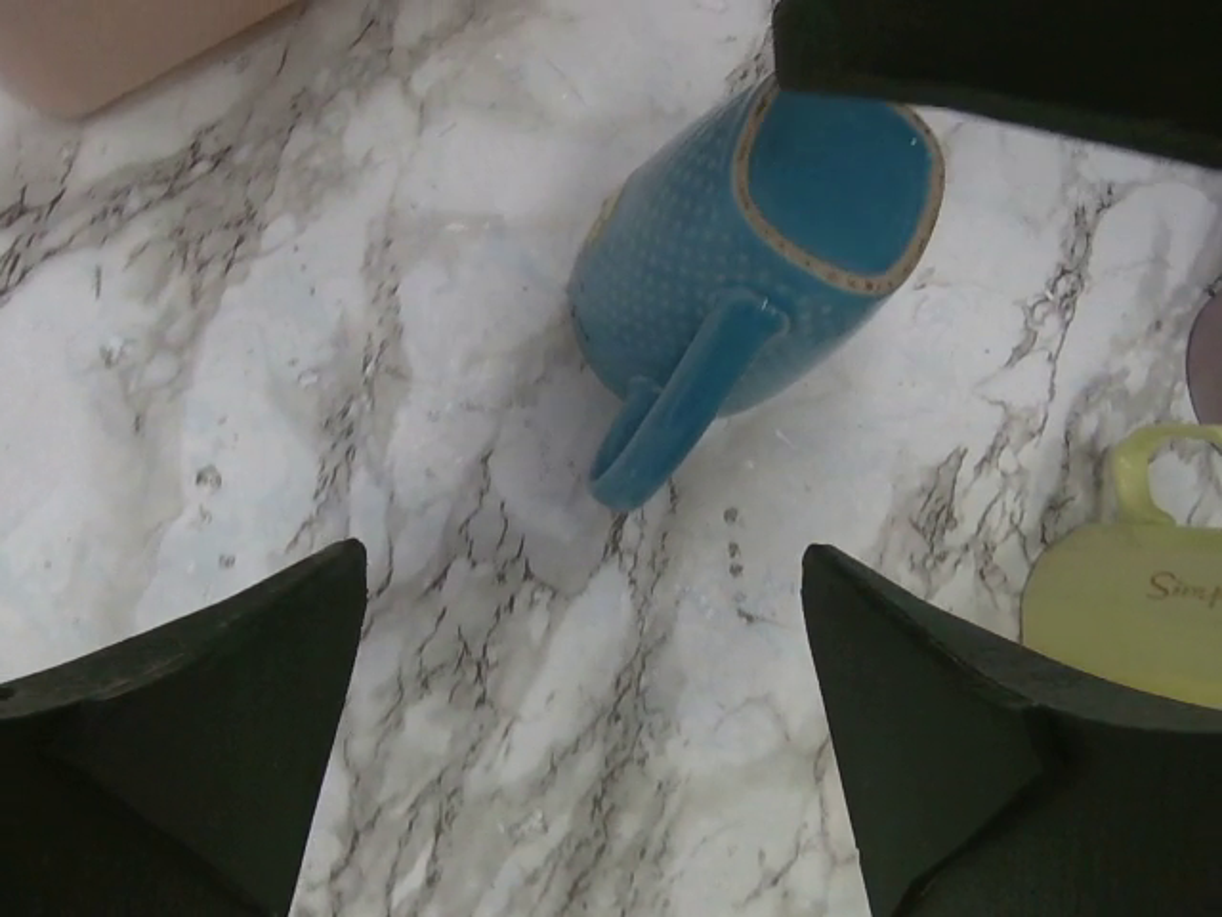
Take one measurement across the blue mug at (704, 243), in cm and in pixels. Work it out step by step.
Real span ~ 6.9 cm
Edges: (641, 166), (808, 368)
Apparent span = sqrt((808 - 641)**2 + (368 - 166)**2) = 262 px
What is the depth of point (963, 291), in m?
0.30
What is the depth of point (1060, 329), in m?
0.31
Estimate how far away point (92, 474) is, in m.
0.21
